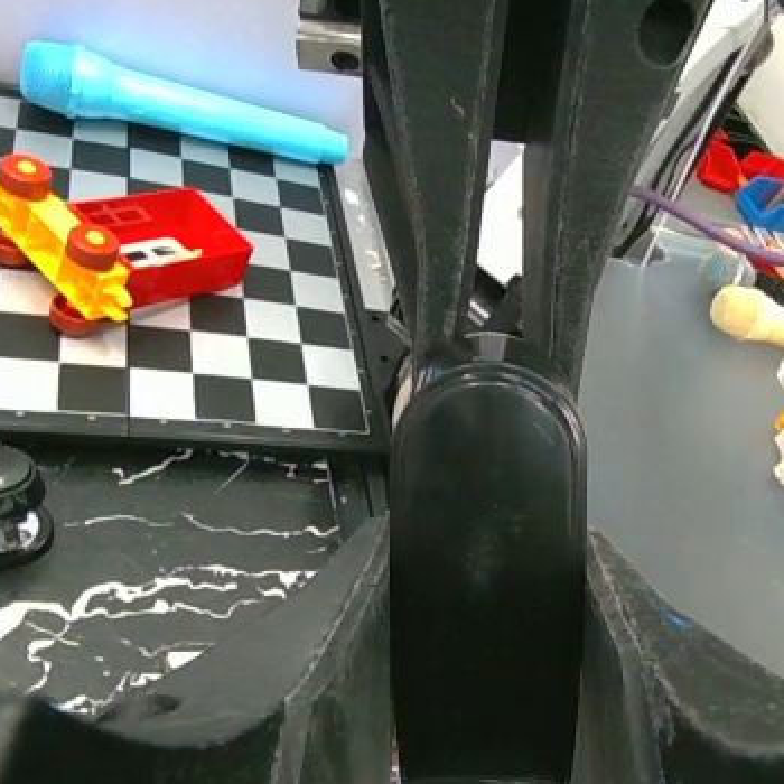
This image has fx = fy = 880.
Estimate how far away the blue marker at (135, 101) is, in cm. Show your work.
Physical size ≈ 23.1 cm
Opposite edges: (21, 64), (332, 165)
Size in pixels = √((332 - 21)² + (165 - 64)²) = 327 px
Distance = focal length · physical size / size in pixels = 880 · 23.1 / 327 = 62.2 cm
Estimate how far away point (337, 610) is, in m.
0.10
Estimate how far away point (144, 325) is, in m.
0.54
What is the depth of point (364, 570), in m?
0.12
